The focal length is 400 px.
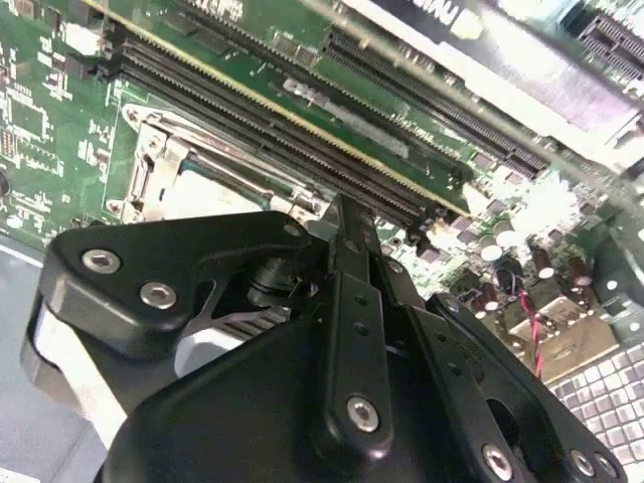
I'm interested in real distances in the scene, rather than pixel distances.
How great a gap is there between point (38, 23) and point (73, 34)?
3.3 cm

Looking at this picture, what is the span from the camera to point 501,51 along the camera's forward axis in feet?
0.221

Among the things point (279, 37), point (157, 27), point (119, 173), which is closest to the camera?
point (157, 27)

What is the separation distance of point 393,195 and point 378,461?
12.0 cm

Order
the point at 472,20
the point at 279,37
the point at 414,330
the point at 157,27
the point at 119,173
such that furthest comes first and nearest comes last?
the point at 119,173
the point at 279,37
the point at 157,27
the point at 414,330
the point at 472,20

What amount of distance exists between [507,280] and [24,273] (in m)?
0.255

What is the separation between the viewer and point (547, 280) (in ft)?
0.588

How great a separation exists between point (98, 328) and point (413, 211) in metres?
0.131

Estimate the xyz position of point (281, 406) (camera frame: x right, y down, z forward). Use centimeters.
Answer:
(-0.7, 2.9, 6.8)

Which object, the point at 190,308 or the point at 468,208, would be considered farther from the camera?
the point at 468,208

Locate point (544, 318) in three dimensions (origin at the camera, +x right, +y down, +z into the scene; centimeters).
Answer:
(10.2, 3.6, 17.9)

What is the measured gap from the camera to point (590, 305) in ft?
0.568

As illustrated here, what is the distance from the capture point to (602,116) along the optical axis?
0.071m

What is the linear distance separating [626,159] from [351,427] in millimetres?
149

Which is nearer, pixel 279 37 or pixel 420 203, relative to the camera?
pixel 279 37

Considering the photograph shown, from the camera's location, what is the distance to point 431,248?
0.163 m

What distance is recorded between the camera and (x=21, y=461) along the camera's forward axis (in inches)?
6.78

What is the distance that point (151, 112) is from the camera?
163 millimetres

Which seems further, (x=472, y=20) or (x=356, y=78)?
(x=356, y=78)

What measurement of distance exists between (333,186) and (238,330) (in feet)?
0.406

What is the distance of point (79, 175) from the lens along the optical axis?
0.632 feet

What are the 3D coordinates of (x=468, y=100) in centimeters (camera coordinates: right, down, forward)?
(5.1, -4.8, 13.7)

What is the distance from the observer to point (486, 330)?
11.8cm
